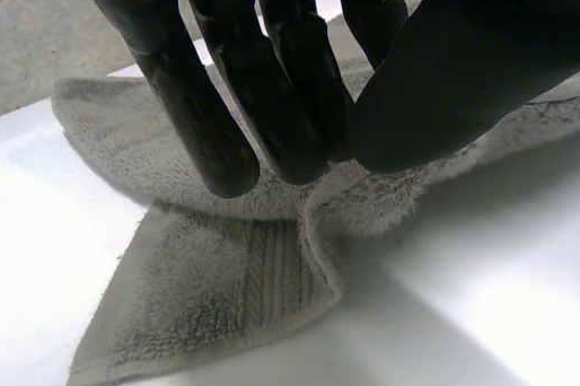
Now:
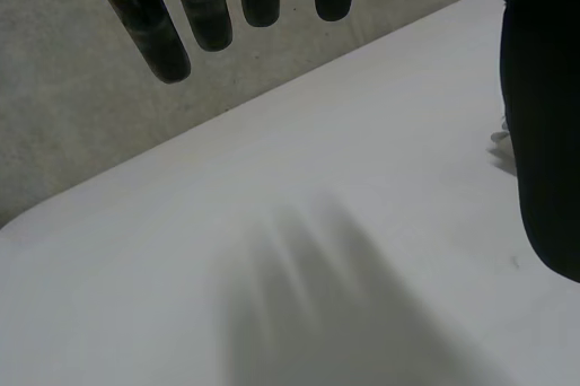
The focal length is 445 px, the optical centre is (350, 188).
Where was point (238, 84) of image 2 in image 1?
[31, 80]
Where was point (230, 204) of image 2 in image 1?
out of view
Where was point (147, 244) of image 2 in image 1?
out of view
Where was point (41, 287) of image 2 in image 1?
out of view
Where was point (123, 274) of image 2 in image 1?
out of view
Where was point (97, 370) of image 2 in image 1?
out of view
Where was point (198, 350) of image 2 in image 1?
out of view
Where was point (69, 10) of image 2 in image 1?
out of view
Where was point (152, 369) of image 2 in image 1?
out of view
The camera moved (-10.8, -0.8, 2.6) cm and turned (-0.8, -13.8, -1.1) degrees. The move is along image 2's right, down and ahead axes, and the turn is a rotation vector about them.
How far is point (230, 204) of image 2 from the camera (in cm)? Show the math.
In image 1: out of view, so can't triangulate
Depth ≈ 39.9 cm
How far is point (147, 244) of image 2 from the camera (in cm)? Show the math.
In image 1: out of view, so can't triangulate
Depth ≈ 39.4 cm
